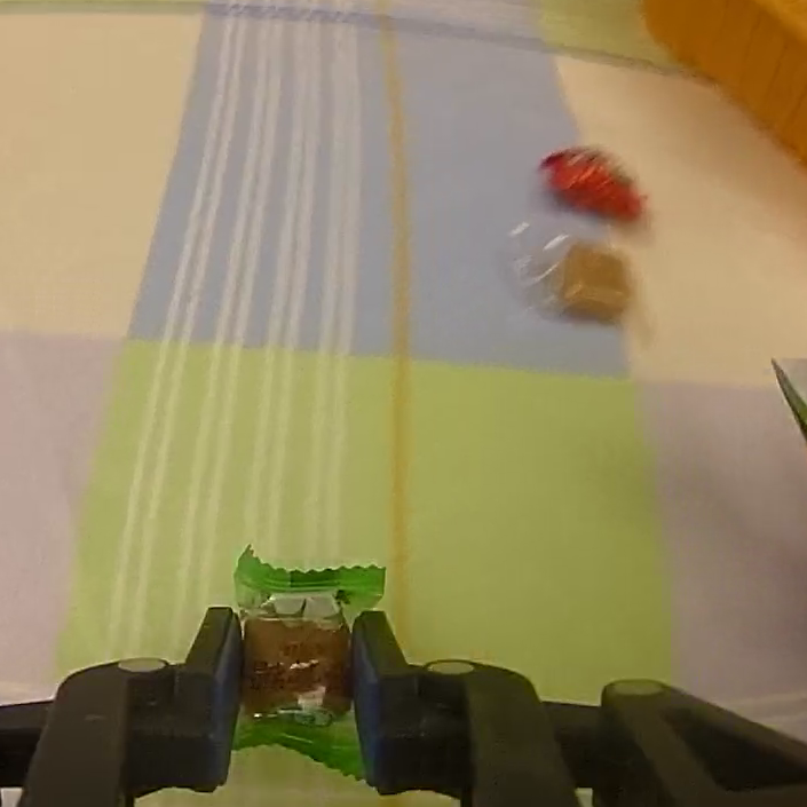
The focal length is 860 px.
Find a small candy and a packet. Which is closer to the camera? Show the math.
Small candy: at (586, 180), depth ≈ 27.0 cm
Packet: at (294, 614), depth ≈ 15.4 cm
Depths: 15.4 < 27.0
Answer: packet
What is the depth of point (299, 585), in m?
0.161
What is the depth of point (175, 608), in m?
0.197
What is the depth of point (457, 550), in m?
0.210
